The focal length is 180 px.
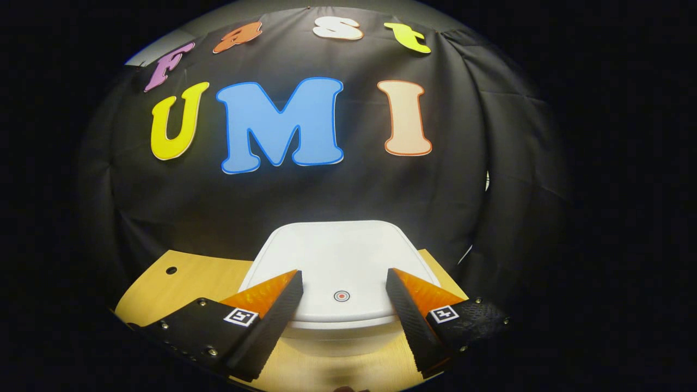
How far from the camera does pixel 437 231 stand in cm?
58.9

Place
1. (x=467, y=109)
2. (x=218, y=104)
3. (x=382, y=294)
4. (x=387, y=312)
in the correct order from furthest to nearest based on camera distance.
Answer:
1. (x=467, y=109)
2. (x=218, y=104)
3. (x=382, y=294)
4. (x=387, y=312)

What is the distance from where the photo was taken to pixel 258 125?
1.257 ft

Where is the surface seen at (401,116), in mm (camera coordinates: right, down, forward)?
(168, -288, 445)

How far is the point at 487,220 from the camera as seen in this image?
0.518 m

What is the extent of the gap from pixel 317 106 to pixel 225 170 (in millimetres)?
327

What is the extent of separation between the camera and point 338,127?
432mm

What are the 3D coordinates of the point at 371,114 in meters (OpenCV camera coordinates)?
(0.074, -0.277, 0.434)

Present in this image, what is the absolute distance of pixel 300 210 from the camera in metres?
0.491

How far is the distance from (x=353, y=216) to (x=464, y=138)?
0.517 meters

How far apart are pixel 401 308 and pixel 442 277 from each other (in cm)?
50.8

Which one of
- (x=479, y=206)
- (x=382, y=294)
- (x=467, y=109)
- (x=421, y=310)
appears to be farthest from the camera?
(x=479, y=206)

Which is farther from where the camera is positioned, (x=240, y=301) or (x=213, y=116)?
(x=213, y=116)

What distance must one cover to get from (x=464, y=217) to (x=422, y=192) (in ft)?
0.796

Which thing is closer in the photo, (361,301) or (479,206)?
(361,301)

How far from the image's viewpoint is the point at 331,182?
1.576ft

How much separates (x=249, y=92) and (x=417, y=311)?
589 mm

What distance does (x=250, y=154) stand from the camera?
1.330 feet

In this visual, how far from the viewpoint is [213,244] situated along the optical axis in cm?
47.3

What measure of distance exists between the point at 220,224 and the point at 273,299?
511 millimetres

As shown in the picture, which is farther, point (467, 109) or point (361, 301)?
point (467, 109)

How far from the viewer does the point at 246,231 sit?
1.574ft

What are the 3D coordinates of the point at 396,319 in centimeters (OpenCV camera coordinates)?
(4.4, 11.6, 11.0)
